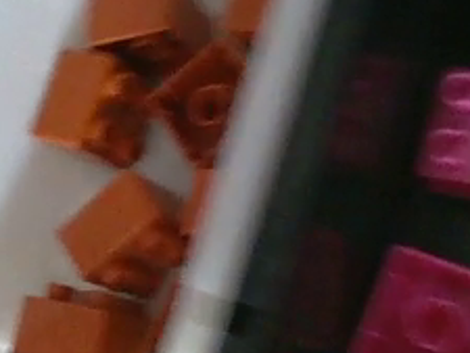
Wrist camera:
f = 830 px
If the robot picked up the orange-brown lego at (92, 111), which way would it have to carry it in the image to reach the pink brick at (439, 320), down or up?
Down.
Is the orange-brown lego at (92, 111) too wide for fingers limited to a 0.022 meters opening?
Yes.
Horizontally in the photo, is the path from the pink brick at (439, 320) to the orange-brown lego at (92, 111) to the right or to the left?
Left.
